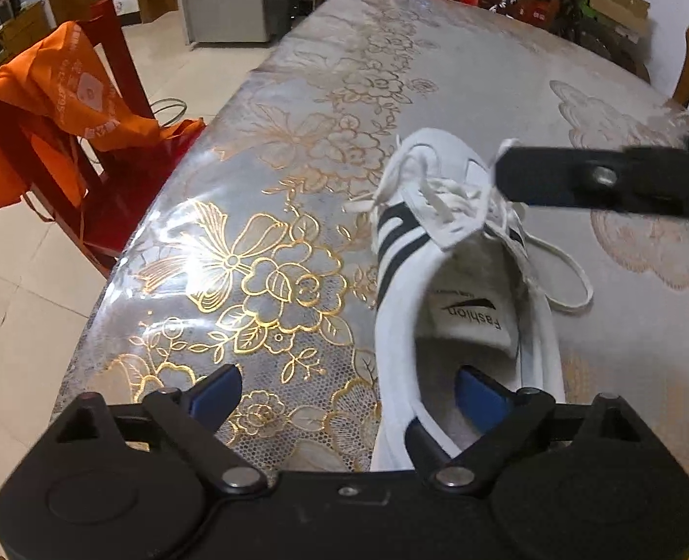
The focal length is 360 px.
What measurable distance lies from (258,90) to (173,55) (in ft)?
6.794

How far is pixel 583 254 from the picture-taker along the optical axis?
0.229 metres

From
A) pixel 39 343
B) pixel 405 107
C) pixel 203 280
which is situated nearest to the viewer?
pixel 203 280

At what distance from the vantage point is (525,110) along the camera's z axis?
315 mm

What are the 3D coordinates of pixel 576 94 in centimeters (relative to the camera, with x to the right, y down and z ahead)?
(29.8, -24.1, 35.5)

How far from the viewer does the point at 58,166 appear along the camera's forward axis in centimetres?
49.8

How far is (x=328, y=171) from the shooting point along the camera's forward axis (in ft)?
0.816

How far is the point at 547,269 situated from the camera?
0.220m

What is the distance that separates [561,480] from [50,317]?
1.344 metres

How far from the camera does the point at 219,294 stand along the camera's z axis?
0.199m

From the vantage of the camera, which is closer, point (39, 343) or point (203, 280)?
point (203, 280)

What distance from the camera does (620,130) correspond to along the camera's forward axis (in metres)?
0.329

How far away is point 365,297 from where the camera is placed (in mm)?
203

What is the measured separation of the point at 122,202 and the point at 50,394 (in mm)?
685

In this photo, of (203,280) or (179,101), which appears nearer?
(203,280)

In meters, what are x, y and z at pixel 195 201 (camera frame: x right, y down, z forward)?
(-0.103, -0.054, 0.231)

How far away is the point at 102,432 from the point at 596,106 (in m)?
0.546
